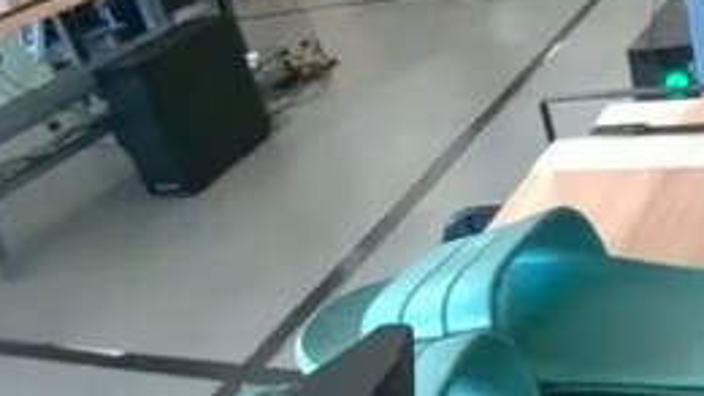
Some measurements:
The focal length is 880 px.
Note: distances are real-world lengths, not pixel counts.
the spot at pixel column 258, row 155–the spot at pixel column 364, row 23 distance: 178 centimetres
shallower of the spot at pixel column 258, row 155 and the spot at pixel column 434, row 183: the spot at pixel column 434, row 183
nearer of the spot at pixel column 245, row 82 and the spot at pixel column 364, row 23: the spot at pixel column 245, row 82
the spot at pixel column 337, row 193 z distance from camera: 341 centimetres
the spot at pixel column 272, row 109 vs the spot at pixel column 664, row 185 farther: the spot at pixel column 272, row 109
the spot at pixel column 664, row 185 / the spot at pixel column 337, row 193 distance: 291 centimetres
dist the spot at pixel column 434, row 183 to the spot at pixel column 272, row 109: 152 centimetres
